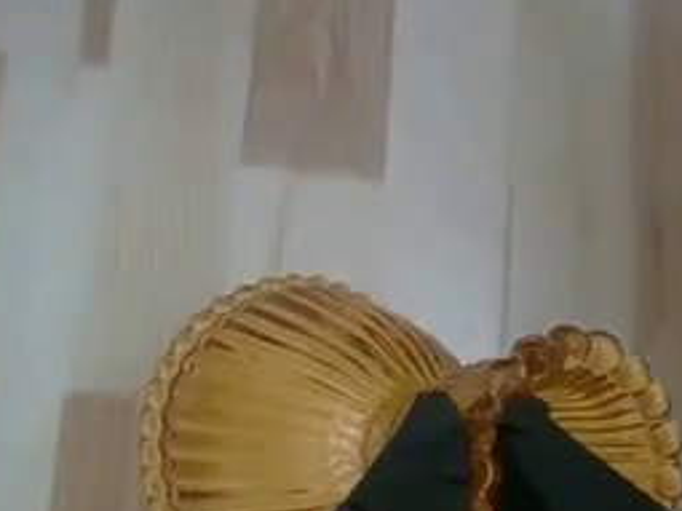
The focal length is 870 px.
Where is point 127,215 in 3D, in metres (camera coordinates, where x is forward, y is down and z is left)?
(0.265, -0.012, 0.063)

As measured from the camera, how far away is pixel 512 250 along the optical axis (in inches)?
11.14

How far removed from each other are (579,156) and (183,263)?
0.137 m

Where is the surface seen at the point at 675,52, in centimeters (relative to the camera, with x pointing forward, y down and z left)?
(31.1, -7.4, -12.2)

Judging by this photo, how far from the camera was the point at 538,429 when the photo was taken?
0.294 feet

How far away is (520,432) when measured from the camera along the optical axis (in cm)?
8.9

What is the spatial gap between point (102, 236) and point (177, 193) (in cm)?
2.6

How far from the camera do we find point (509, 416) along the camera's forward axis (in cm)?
9.3

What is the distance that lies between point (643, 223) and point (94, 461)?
19.2 centimetres

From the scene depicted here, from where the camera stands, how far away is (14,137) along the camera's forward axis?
0.872 ft

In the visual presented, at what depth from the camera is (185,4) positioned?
284mm

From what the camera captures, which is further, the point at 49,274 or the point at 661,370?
the point at 661,370

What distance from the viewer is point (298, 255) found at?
0.271 metres

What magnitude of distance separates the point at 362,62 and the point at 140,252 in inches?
3.75

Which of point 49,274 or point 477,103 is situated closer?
point 49,274

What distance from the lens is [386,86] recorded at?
28.9cm

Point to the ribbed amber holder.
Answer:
[316, 429]

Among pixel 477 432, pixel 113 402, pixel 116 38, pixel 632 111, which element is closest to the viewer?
pixel 477 432
